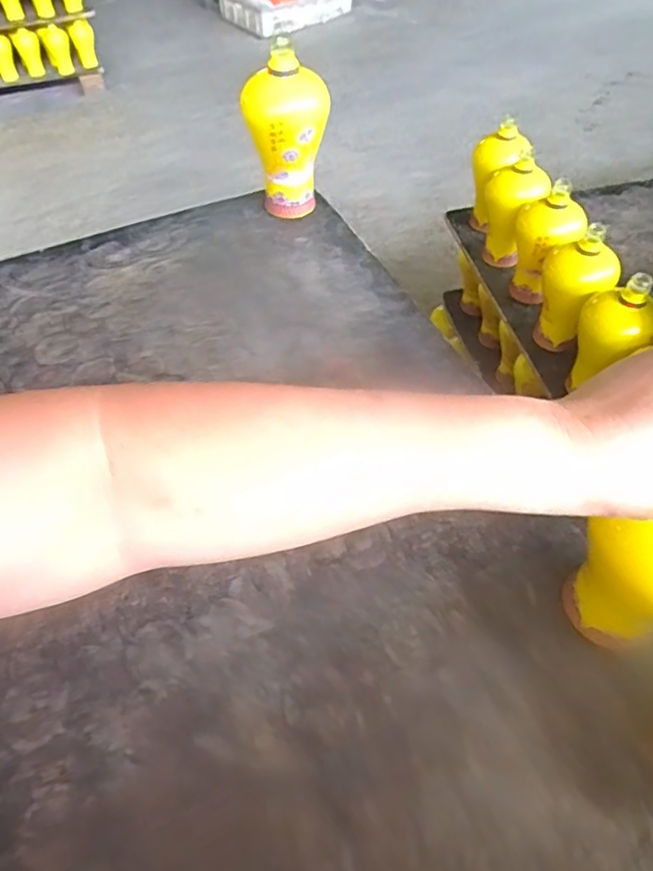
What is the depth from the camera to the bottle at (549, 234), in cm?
95.0
